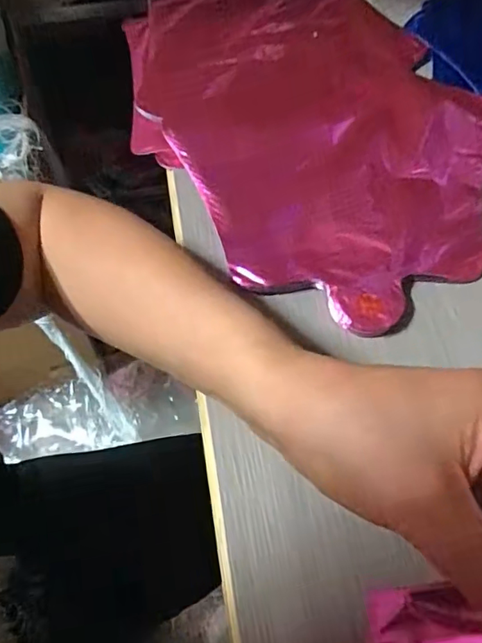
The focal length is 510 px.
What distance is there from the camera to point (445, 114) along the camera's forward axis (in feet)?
1.320

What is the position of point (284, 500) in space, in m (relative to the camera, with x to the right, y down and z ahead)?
(0.022, 0.095, 0.273)

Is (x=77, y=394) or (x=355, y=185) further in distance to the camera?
(x=77, y=394)

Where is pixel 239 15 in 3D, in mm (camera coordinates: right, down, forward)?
(-2, -281, 476)

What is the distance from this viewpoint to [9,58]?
632mm

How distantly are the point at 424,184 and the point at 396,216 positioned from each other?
1.51 inches

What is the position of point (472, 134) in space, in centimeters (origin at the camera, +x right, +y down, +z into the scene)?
(16.8, -13.6, 38.6)

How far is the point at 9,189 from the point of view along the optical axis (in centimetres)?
30.9

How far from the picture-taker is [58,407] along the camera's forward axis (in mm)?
1051

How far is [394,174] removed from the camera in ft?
1.233

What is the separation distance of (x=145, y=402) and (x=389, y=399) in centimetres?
93.5

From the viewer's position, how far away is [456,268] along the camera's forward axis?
0.337 metres

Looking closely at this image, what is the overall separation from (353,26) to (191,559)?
471mm

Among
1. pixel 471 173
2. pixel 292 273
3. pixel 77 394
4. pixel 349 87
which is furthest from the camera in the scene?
pixel 77 394

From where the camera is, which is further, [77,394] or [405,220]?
[77,394]

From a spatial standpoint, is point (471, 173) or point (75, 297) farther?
point (471, 173)

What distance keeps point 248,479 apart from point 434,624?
4.46 inches

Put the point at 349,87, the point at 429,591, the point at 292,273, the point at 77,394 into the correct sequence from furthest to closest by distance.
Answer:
the point at 77,394 > the point at 349,87 > the point at 292,273 > the point at 429,591

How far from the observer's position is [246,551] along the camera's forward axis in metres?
0.267

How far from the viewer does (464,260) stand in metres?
0.341

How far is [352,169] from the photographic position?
38.6 cm

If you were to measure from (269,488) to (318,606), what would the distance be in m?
0.059

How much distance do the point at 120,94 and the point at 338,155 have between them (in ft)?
2.627
